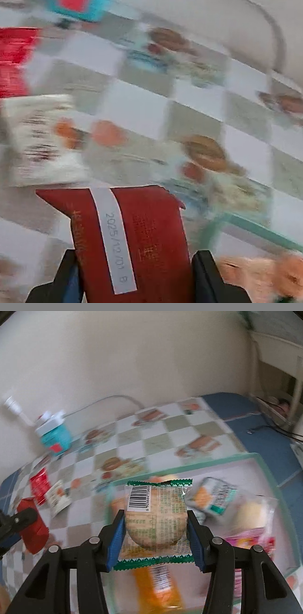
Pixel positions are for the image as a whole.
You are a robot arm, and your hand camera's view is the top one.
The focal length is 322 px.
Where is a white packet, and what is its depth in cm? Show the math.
Position in the image: (42, 142)
Endpoints: (10, 148), (71, 135)
Apparent size = √((71 - 10)² + (148 - 135)²) = 62 px
Actual size ≈ 5.2 cm
Depth = focal length × actual size / apparent size = 322 × 5.2 / 62 = 27.0 cm
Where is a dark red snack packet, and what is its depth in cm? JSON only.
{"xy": [137, 278], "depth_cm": 9.9}
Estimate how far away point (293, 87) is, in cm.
42.7
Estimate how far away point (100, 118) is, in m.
0.305
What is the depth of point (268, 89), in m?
0.410
